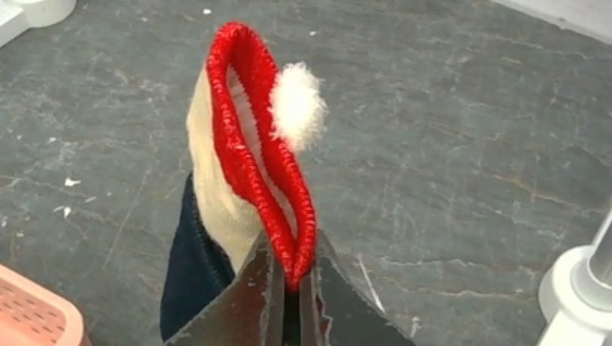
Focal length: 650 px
[request] Quick check: how far is point 285,158 from point 118,264? Give it in centimeters. Reply in plain English.
[reply] I'd say 31.9 centimetres.
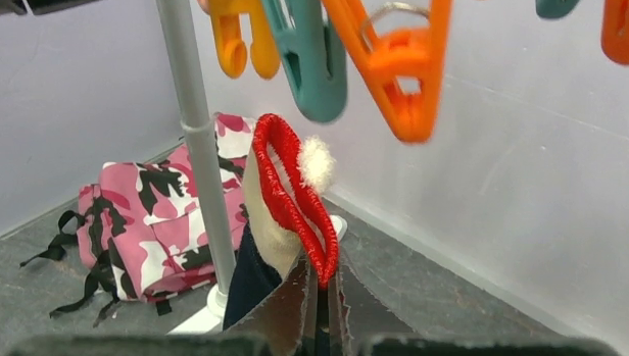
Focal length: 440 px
[request] Quick check: how far is point 20,83 from point 463,10? Give it in centimeters. Reply in plain English.
[reply] I'd say 59.5 centimetres.
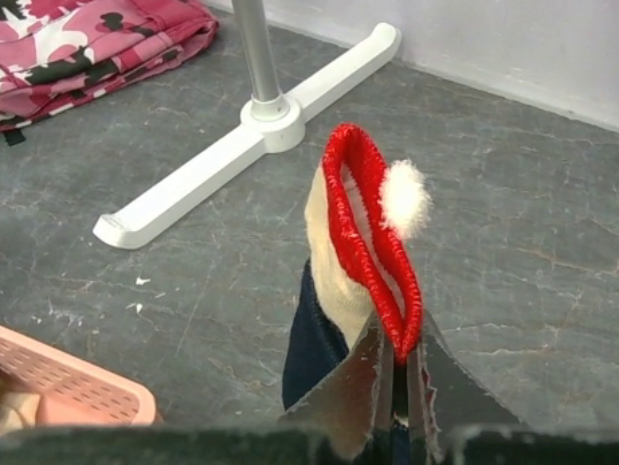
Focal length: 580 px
[request] Quick check: how far is point 419,370 from point 445,213? Give it in centimeters. Reply in plain English.
[reply] I'd say 40.3 centimetres.
